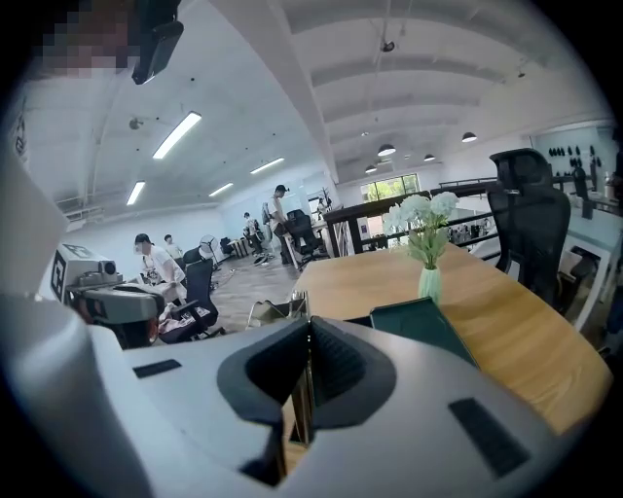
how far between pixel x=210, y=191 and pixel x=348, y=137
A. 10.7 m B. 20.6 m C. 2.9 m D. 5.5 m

D

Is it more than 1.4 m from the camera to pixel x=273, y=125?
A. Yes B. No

A

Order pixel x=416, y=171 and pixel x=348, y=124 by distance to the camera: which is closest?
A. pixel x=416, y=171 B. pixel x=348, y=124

B

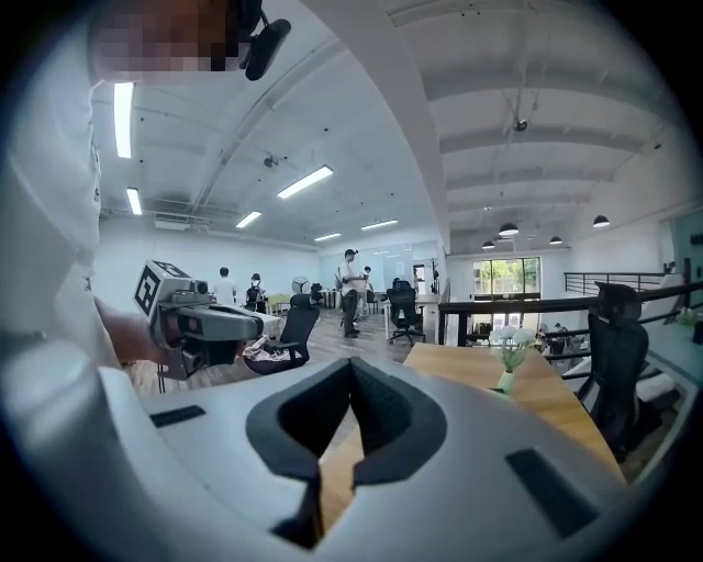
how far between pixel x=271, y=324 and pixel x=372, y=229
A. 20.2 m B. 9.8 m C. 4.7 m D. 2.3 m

C

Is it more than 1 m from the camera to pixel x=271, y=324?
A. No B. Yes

B

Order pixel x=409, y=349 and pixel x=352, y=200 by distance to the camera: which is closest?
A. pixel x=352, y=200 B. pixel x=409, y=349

B

